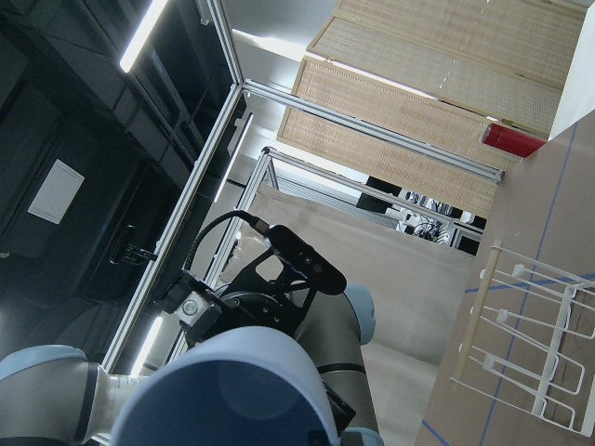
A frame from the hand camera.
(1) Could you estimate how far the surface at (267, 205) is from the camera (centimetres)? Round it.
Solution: 196cm
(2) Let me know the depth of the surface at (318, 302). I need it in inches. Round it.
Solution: 19in
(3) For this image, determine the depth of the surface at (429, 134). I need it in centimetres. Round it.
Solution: 181cm
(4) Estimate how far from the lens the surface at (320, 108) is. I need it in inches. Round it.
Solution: 55in
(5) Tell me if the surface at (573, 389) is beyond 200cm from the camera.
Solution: no
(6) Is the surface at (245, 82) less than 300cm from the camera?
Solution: yes
